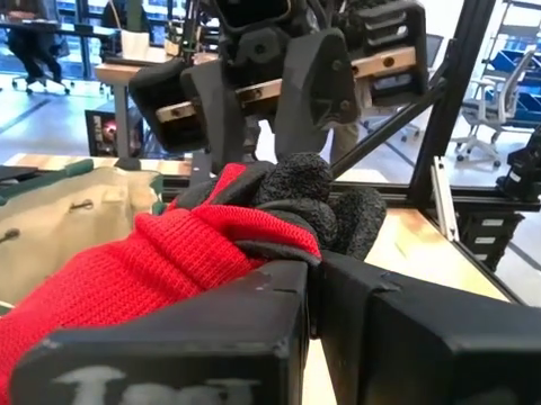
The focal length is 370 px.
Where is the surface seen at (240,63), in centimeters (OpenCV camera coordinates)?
(-1.8, -8.3, 21.8)

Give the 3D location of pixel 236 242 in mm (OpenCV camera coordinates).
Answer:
(-9, 11, 97)

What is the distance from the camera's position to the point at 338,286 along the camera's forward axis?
77 millimetres

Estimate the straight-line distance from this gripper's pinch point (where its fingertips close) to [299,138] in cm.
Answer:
9.0

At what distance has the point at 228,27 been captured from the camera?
220 mm

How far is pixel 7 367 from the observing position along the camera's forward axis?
7.5 cm

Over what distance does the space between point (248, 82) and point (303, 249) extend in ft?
0.516

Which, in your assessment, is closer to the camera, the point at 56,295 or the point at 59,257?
the point at 56,295

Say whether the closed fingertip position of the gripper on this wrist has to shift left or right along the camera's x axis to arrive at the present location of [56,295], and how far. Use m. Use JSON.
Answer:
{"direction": "left", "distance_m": 0.063}

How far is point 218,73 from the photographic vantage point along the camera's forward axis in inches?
8.28

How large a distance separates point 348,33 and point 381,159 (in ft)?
10.506

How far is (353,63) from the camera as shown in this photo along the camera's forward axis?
8.19 inches

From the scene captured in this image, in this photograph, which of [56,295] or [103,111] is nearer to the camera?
[56,295]

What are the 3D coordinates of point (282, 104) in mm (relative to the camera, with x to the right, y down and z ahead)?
(6, -49, 184)

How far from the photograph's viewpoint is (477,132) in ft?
12.160

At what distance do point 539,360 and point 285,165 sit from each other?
0.095 metres

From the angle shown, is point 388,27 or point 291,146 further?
point 388,27

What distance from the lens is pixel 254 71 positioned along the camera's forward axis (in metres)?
0.220

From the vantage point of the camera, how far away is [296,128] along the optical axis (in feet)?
0.591

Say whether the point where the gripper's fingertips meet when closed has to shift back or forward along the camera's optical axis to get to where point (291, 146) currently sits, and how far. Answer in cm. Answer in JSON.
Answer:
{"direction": "forward", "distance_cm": 6.7}

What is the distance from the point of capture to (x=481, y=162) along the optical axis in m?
3.594

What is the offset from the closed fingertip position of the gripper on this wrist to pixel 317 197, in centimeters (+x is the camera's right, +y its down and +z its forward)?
(0.4, -2.2, 1.0)

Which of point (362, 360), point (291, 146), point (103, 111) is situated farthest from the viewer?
point (103, 111)

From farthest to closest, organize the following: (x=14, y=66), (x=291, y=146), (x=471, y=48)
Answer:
1. (x=14, y=66)
2. (x=471, y=48)
3. (x=291, y=146)

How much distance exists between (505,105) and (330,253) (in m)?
4.170

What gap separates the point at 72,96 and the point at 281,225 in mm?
4795

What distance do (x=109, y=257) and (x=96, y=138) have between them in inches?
100.31
